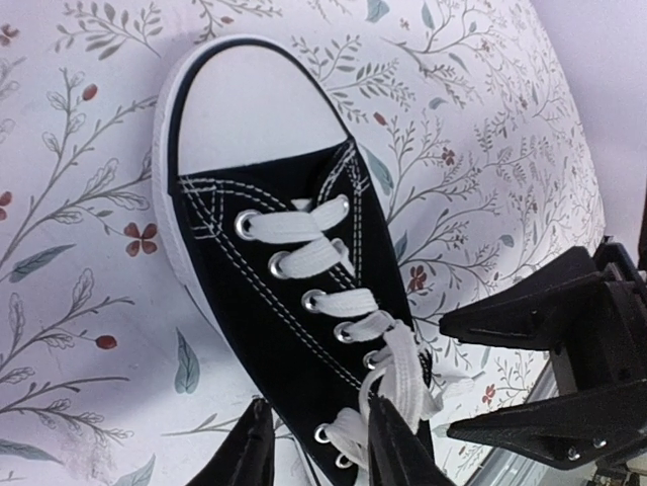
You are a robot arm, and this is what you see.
Question: Give a pixel on the black canvas shoe, and its distance along the optical axis in centimeters. Write 'N/A' for anything that's not in the picture.
Answer: (294, 335), 11.6 cm

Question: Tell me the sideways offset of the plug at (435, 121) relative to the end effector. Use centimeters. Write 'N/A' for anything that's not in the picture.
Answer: N/A

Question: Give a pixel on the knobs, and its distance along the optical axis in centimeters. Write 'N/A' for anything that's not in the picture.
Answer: N/A

